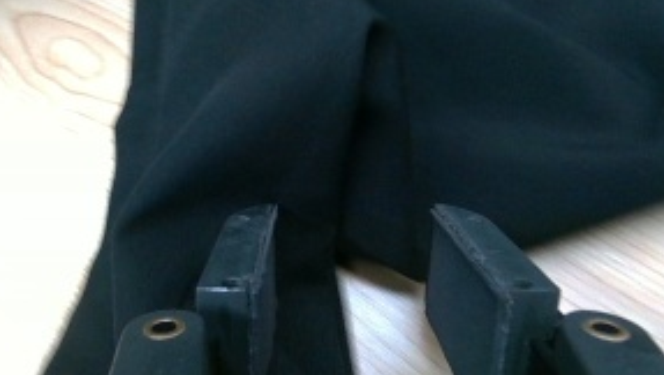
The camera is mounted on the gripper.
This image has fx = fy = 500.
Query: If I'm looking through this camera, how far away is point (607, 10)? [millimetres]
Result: About 144 millimetres.
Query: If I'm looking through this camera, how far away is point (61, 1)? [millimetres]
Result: About 175 millimetres.
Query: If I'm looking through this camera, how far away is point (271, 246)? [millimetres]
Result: About 90 millimetres.
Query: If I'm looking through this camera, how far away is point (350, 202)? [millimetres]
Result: About 117 millimetres.
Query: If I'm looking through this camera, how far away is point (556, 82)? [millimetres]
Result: About 129 millimetres.
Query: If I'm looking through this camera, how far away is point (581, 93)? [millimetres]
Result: About 126 millimetres.
